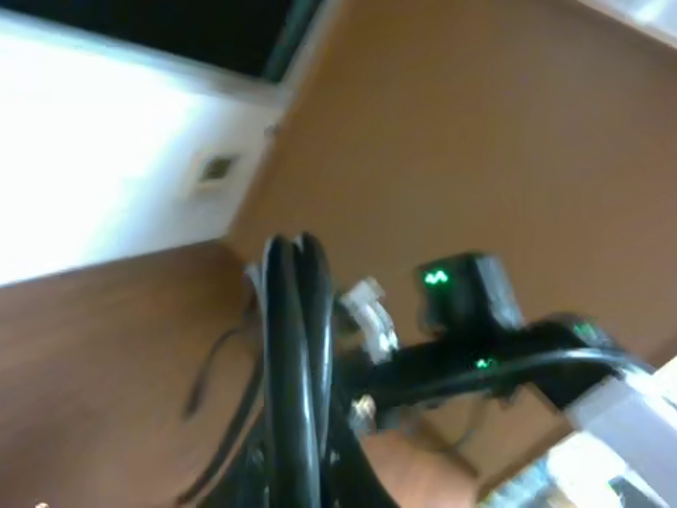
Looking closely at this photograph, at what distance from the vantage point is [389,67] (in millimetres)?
904

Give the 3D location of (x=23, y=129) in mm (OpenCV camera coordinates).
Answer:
(-399, -158, 550)

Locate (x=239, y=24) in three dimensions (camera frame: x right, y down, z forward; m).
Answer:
(-0.176, -0.404, 0.794)

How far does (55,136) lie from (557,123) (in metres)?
0.78

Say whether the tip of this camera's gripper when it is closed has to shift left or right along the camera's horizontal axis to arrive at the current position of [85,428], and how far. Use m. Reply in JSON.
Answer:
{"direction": "left", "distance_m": 0.327}

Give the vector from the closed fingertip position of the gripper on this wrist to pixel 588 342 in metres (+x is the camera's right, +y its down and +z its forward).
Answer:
(0.196, 0.033, 0.262)

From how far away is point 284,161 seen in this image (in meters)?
1.05

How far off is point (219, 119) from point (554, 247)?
25.62 inches

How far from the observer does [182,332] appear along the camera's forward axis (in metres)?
0.82

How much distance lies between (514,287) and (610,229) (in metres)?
0.18

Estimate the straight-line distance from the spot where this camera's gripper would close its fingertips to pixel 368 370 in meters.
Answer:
0.34

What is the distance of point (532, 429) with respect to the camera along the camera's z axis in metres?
0.92

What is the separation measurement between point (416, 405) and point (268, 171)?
0.77 m

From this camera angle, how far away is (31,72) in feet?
1.69

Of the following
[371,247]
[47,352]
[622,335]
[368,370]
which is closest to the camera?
[368,370]

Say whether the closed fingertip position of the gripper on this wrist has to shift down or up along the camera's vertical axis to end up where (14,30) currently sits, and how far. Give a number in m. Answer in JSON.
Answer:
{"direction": "up", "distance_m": 0.284}

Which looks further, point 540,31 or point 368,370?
point 540,31

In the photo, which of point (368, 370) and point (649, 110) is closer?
point (368, 370)

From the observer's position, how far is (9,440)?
0.52m

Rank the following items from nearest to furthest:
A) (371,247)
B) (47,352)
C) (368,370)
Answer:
1. (368,370)
2. (47,352)
3. (371,247)

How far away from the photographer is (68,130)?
604 millimetres

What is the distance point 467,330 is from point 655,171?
0.55 m

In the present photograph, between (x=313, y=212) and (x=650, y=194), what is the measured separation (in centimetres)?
62.3

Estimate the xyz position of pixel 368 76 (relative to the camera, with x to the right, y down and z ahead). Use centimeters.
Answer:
(6.0, -35.6, 92.6)

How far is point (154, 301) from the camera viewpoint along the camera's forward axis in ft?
2.76

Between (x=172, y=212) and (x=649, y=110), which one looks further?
(x=172, y=212)

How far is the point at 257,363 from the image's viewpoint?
86.3 cm
